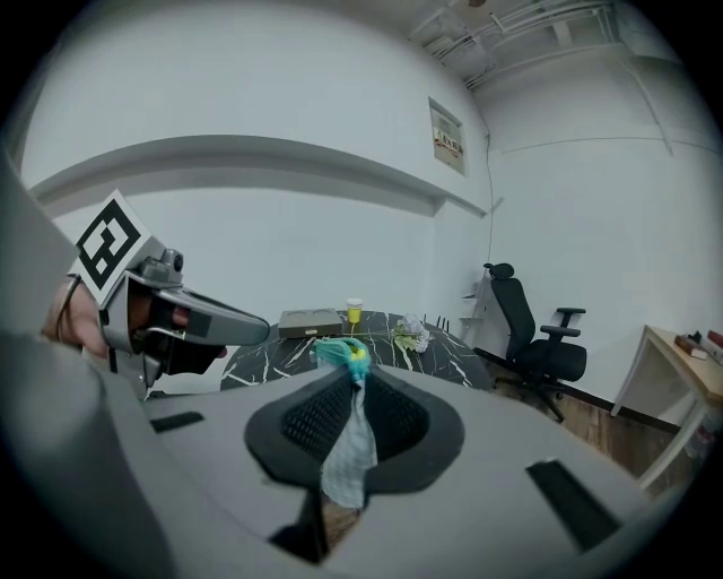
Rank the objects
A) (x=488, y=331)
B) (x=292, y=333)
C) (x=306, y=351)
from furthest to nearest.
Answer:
(x=488, y=331)
(x=292, y=333)
(x=306, y=351)

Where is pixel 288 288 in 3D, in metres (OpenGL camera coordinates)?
(-0.345, -0.023, -0.767)

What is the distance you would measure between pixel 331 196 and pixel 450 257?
956 millimetres

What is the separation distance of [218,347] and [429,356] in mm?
537

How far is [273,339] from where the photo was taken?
563 millimetres

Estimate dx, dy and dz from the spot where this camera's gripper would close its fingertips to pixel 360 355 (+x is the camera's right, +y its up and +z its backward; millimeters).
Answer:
(6, 7, 2)

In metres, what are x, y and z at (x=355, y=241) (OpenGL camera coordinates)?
(-0.035, 0.230, -0.900)

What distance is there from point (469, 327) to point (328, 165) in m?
1.81

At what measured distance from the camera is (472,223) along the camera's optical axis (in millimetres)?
1297

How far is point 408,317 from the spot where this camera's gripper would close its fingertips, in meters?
0.51

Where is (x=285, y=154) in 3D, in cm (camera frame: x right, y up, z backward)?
(-34.0, 57.7, -61.3)

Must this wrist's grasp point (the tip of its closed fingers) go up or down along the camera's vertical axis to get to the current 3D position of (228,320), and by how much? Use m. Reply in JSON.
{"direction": "up", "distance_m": 0.023}

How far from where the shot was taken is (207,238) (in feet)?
1.82

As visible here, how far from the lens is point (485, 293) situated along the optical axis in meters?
1.47

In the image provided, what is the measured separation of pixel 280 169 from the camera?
65.0 centimetres

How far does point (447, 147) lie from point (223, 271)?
1.63m

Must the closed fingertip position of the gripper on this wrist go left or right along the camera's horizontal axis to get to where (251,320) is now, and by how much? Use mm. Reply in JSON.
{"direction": "left", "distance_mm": 93}

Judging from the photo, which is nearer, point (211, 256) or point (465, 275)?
point (211, 256)

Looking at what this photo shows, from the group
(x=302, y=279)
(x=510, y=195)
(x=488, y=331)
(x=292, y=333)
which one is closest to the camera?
(x=292, y=333)

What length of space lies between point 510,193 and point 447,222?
82.0 centimetres

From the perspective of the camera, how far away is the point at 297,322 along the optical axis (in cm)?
61.3

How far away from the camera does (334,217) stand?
0.82m

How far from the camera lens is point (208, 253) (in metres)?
0.57

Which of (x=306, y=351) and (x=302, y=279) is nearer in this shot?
(x=306, y=351)

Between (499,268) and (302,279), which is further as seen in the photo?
(499,268)

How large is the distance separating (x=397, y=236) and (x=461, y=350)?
2.444 feet

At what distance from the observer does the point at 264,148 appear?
54.6 centimetres
